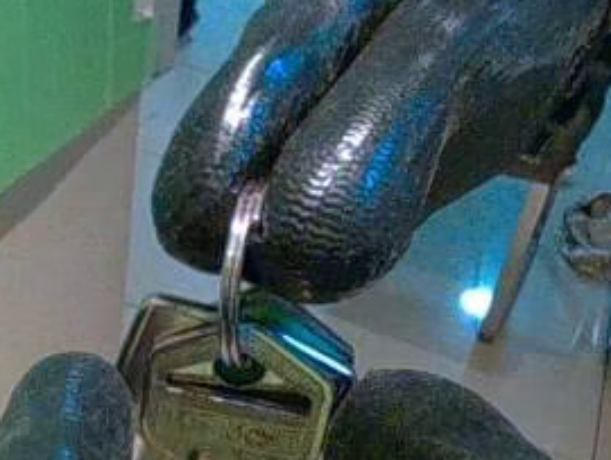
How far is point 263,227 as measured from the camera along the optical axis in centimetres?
9.1

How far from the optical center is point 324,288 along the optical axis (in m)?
0.093

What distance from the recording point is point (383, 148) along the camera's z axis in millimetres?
92

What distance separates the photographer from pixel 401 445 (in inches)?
3.44

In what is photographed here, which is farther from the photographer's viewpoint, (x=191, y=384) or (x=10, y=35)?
(x=10, y=35)

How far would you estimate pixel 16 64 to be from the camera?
53.8 cm

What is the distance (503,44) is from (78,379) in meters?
0.060

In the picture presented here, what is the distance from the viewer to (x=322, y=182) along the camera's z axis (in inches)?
3.53

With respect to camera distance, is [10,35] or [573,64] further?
[10,35]

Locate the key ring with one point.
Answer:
(234,279)

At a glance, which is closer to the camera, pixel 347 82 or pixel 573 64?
pixel 347 82

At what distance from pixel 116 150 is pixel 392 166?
2.188 ft

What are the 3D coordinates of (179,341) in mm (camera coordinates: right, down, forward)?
(-15, 13, 110)

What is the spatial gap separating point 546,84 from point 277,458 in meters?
0.054

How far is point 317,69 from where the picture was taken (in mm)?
103

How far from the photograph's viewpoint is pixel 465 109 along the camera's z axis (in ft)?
0.333

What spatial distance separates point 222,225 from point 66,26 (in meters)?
0.528

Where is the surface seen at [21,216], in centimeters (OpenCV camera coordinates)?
(-19.3, -1.0, 61.4)
